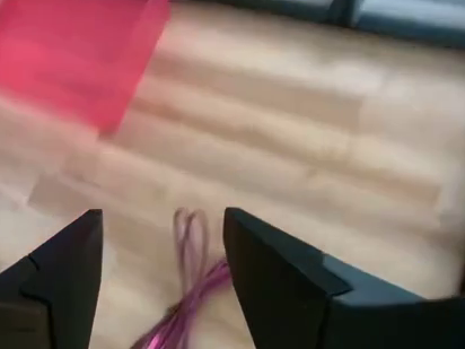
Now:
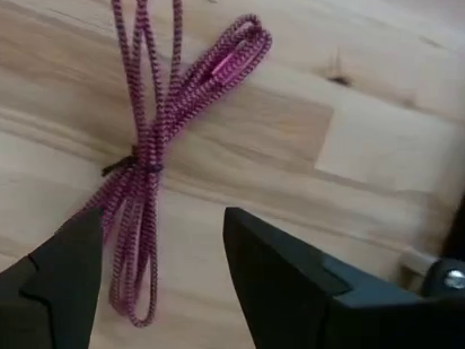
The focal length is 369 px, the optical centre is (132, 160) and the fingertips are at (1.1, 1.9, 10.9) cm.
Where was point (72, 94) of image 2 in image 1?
[152, 262]
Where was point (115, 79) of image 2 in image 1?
[172, 258]
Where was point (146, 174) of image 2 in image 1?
[186, 314]
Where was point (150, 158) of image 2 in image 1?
[190, 304]
